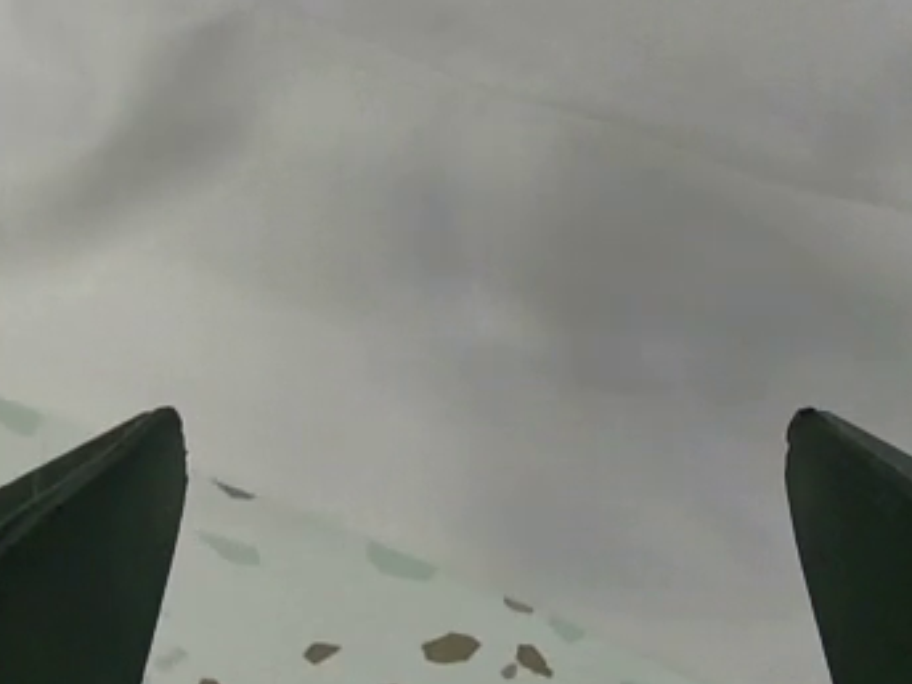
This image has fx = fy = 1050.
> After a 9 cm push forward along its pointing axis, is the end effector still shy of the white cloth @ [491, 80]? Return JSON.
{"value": false}
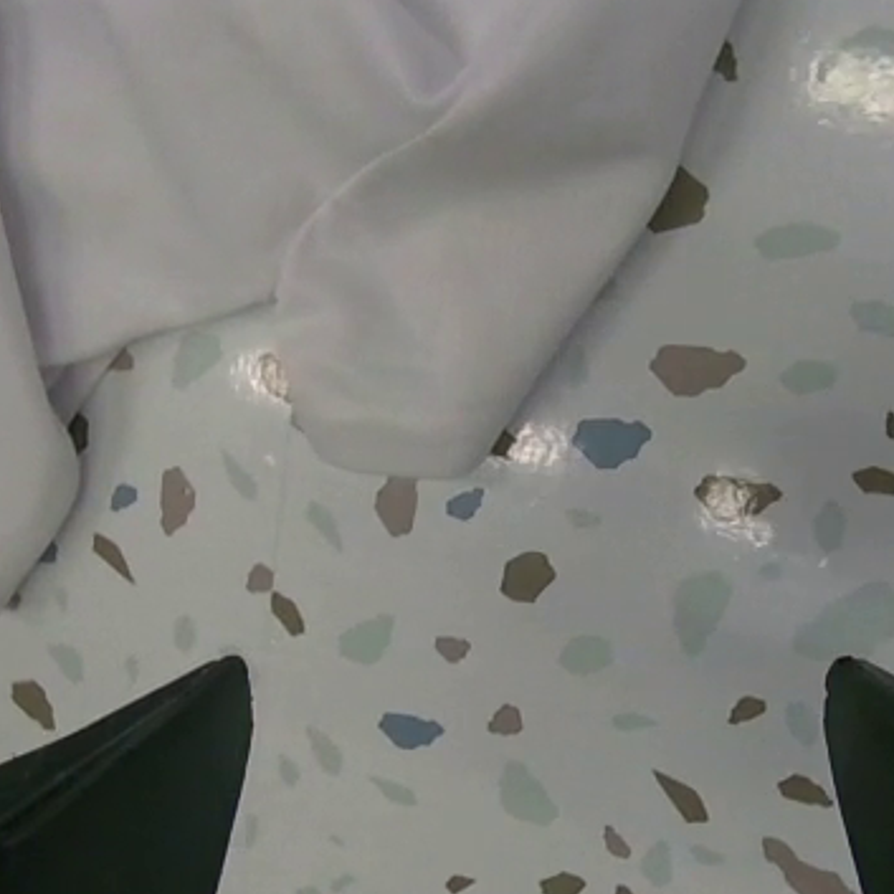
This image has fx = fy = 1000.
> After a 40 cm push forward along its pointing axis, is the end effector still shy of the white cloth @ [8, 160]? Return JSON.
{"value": false}
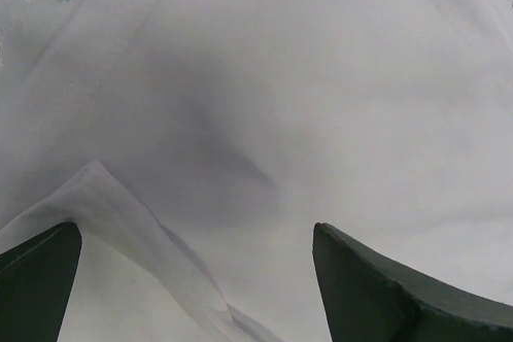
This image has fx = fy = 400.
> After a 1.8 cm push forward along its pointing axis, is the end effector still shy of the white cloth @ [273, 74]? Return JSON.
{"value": true}
